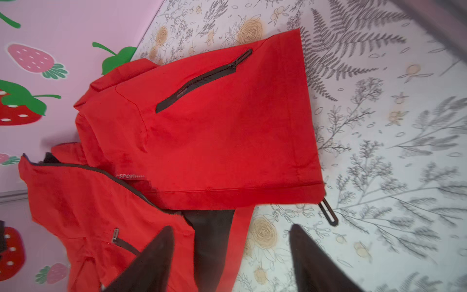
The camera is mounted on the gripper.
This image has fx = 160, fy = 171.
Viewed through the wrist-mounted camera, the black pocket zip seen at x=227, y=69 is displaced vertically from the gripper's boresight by 3 inches up.
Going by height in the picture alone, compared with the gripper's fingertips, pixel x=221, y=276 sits lower.
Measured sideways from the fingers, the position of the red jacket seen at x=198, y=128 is 2 inches to the left.
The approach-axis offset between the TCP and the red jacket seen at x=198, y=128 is 7 inches.
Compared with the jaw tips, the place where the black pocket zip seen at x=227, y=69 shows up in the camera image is higher.
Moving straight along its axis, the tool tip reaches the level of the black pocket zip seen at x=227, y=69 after 7 inches.
